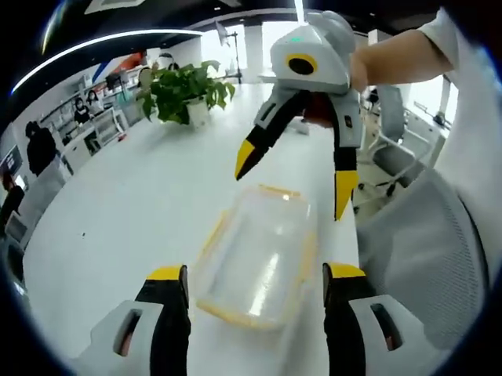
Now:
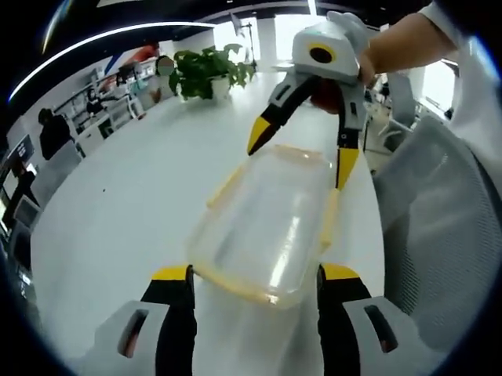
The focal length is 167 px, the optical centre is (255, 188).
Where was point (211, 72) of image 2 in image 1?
[186, 95]
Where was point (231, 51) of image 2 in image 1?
[211, 67]
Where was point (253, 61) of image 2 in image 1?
[238, 72]
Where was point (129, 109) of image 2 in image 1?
[114, 121]
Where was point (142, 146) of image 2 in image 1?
[117, 182]
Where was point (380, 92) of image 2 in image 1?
[368, 99]
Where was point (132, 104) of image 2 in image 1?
[117, 116]
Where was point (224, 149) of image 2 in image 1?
[196, 198]
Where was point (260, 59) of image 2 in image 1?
[247, 68]
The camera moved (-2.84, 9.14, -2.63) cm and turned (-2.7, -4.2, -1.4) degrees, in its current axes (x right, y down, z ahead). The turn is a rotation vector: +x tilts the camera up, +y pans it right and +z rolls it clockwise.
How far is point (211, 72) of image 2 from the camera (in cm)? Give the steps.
Same point in image 1: (186, 95)
Lens distortion: too large to triangulate
Estimated depth ≈ 52.4 cm
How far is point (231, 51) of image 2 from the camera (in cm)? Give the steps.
Same point in image 1: (211, 67)
Lens distortion: too large to triangulate
Estimated depth ≈ 55.0 cm
